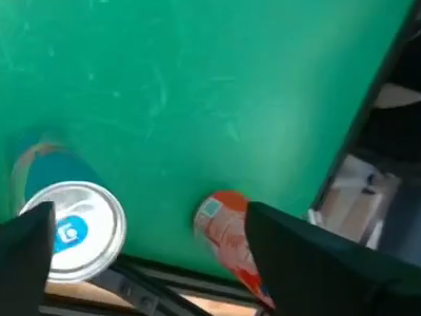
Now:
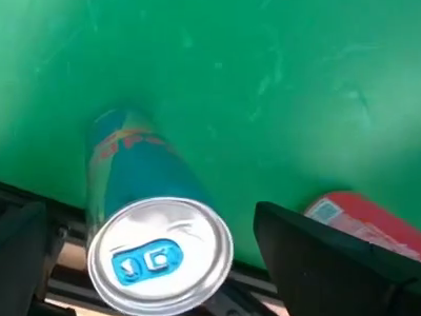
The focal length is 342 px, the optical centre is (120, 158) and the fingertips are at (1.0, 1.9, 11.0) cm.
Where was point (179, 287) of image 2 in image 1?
[89, 255]
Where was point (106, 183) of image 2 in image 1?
[25, 184]
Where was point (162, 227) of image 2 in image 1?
[70, 207]
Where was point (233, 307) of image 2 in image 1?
[145, 294]
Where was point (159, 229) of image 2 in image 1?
[68, 208]
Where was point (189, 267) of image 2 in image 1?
[94, 237]
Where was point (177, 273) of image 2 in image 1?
[85, 243]
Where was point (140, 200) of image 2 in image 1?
[51, 185]
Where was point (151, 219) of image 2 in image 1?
[61, 201]
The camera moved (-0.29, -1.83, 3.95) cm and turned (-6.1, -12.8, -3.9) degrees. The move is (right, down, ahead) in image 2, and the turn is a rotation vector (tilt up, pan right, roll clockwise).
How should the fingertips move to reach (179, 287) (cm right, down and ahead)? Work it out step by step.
Match in image 1: (89, 255)
Lens distortion: small
With the camera's turn undone = (89, 255) rotated by (6.1, 12.8, 3.9) degrees = (160, 217)
Shift in y = 217 - 287 = -70 px
Pixels from centre = 217 - 158 = 59 px
Depth = (focal length * move down - pixels from centre * move ahead) / shift = (342 * (-1.83) - 59 * 3.95) / (-70) = (-625.86 - 233.05) / (-70) = -858.91 / (-70) = 12.3 cm
Right of the camera = (x - centre x) * depth / focal length = (179 - 120) * 12.3 / 342 = 2.1 cm
Down from the camera = (y - centre y) * depth / focal length = (287 - 158) * 12.3 / 342 = 4.6 cm
Offset = (right, down, depth) - fingertips = (2.1, 4.6, 12.3) - (1.0, 1.9, 11.0) = (1.1, 2.7, 1.3) cm
If I closed now, would that point be between the fingertips? no
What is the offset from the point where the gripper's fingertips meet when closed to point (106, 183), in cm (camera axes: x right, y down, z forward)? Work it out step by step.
Match in image 1: (25, 184)
Lens distortion: small
With the camera's turn undone = (25, 184) rotated by (6.1, 12.8, 3.9) degrees = (104, 143)
Shift in y = 143 - 183 = -40 px
Pixels from centre = 143 - 158 = -15 px
Depth = (focal length * move down - pixels from centre * move ahead) / shift = (342 * (-1.83) - (-15) * 3.95) / (-40) = (-625.86 - (-59.25)) / (-40) = -566.61 / (-40) = 14.2 cm
Right of the camera = (x - centre x) * depth / focal length = (106 - 120) * 14.2 / 342 = -0.6 cm
Down from the camera = (y - centre y) * depth / focal length = (183 - 158) * 14.2 / 342 = 1.0 cm
Offset = (right, down, depth) - fingertips = (-0.6, 1.0, 14.2) - (1.0, 1.9, 11.0) = (-1.6, -0.9, 3.2) cm
If I closed now, would that point be between the fingertips? no
